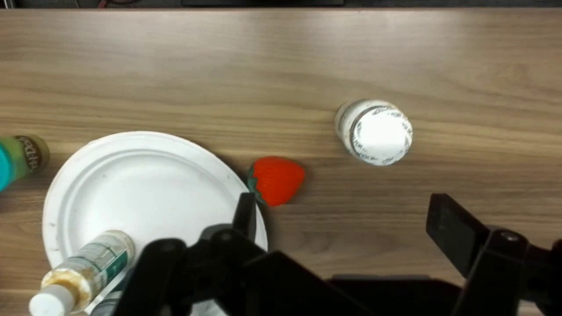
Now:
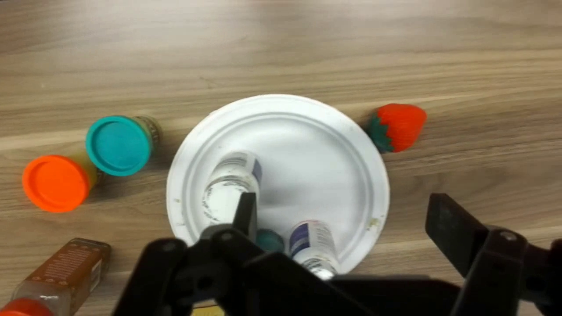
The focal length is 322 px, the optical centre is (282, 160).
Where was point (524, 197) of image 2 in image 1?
[416, 268]
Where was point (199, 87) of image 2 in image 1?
[88, 115]
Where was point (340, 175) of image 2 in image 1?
[224, 220]
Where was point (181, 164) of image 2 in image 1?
[59, 189]
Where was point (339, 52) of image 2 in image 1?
[229, 99]
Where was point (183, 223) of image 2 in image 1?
[57, 248]
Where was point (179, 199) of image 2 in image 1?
[54, 224]
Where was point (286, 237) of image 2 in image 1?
hidden
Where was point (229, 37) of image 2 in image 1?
[120, 71]
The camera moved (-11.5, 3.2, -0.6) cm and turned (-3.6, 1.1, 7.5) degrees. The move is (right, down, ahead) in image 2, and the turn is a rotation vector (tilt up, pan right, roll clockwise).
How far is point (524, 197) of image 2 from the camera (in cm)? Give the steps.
In image 1: (416, 268)
Lens distortion: small
With the camera's turn undone = (416, 268) rotated by (3.6, -1.1, -7.5) degrees = (418, 228)
Disparity in x = 418 − 524 = -106 px
Pixels from centre = 418 − 282 = 136 px
Depth = (focal length × move right − pixels from centre × move ahead) ÷ disparity = (322 × (-11.5) − 136 × (-0.6)) ÷ (-106) = (-3703 − (-81.6)) ÷ (-106) = -3621.4 ÷ (-106) = 34.2 cm
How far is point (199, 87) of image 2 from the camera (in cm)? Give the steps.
In image 1: (88, 115)
Lens distortion: small
With the camera's turn undone = (88, 115) rotated by (3.6, -1.1, -7.5) degrees = (72, 120)
Disparity in x = 72 − 199 = -127 px
Pixels from centre = 72 − 282 = -210 px
Depth = (focal length × move right − pixels from centre × move ahead) ÷ disparity = (322 × (-11.5) − (-210) × (-0.6)) ÷ (-127) = (-3703 − 126) ÷ (-127) = -3829 ÷ (-127) = 30.1 cm
